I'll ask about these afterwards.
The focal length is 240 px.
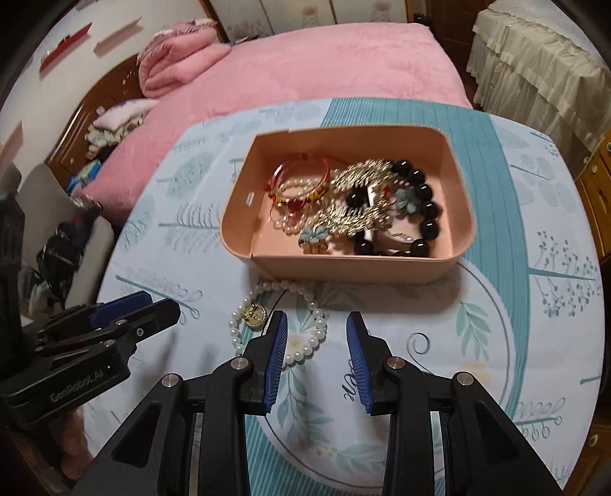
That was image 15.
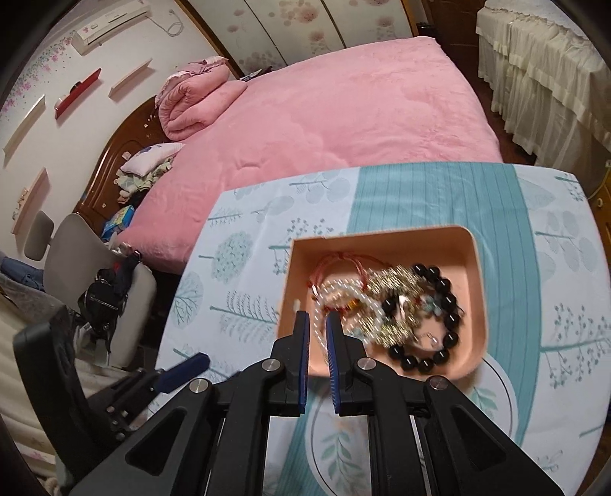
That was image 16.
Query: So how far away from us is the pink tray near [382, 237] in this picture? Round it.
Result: The pink tray near [382, 237] sits 0.21 m from the camera.
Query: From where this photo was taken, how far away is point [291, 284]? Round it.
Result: Point [291, 284] lies at roughly 0.23 m from the camera.
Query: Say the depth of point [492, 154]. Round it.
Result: From the viewpoint of this photo, point [492, 154] is 0.37 m away.
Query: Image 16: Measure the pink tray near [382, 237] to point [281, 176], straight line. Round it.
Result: The direct distance between the pink tray near [382, 237] and point [281, 176] works out to 0.48 m.
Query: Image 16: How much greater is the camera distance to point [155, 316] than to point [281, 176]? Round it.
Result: The range offset of point [155, 316] beyond point [281, 176] is 0.39 m.
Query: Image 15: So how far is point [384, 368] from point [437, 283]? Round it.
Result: The 3D distance between point [384, 368] and point [437, 283] comes to 0.11 m.
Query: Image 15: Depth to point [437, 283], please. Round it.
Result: The image puts point [437, 283] at a depth of 0.16 m.
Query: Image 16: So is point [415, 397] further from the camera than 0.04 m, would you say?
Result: Yes.
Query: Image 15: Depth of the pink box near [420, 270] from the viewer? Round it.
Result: The camera is separated from the pink box near [420, 270] by 0.14 m.
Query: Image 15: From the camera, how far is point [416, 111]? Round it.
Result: Point [416, 111] has a depth from the camera of 0.24 m.
